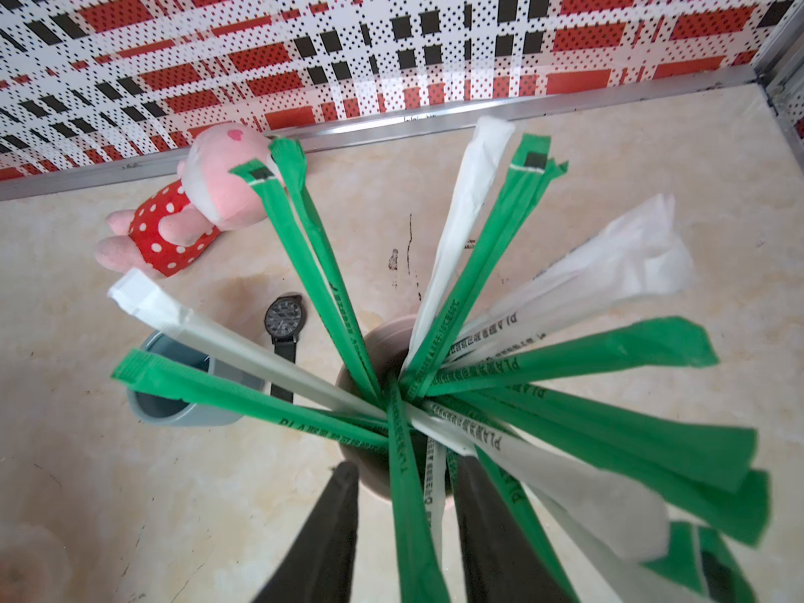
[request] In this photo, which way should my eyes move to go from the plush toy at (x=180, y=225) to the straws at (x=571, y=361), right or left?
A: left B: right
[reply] B: right
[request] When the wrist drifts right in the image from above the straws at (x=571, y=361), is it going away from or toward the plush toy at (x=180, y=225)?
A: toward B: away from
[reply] B: away from
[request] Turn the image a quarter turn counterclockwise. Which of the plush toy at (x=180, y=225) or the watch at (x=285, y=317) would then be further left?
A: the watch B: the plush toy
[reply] B: the plush toy
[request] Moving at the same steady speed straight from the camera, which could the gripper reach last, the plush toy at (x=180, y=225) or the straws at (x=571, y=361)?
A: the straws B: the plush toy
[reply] B: the plush toy
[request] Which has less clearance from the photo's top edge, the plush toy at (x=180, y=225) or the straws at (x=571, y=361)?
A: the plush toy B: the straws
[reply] A: the plush toy
